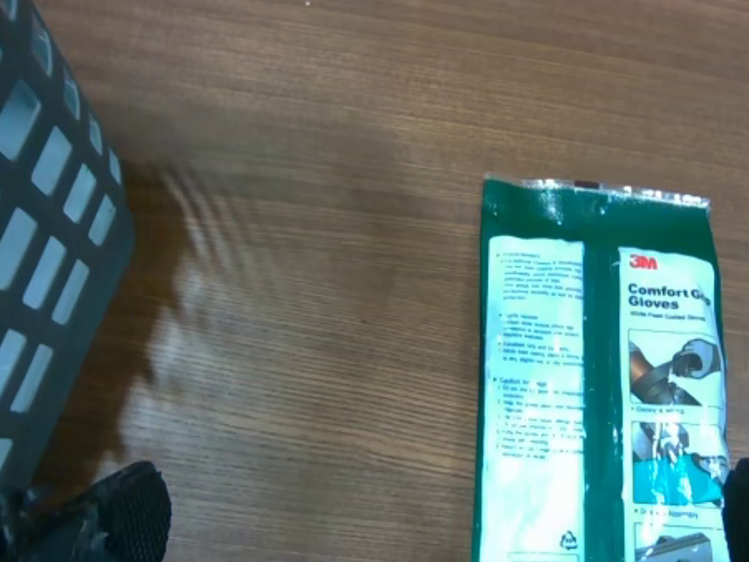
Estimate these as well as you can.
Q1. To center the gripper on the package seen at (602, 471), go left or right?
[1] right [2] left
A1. [1]

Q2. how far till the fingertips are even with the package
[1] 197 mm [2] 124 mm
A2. [2]

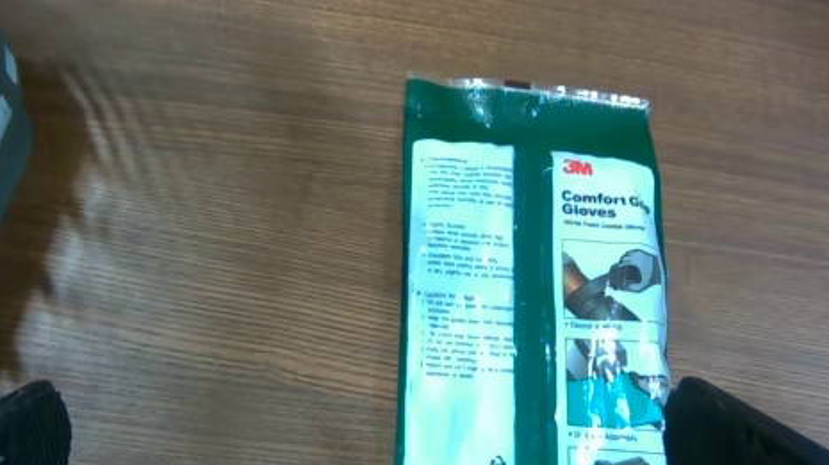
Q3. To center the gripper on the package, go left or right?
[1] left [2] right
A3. [2]

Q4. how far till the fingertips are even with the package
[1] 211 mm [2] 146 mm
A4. [2]

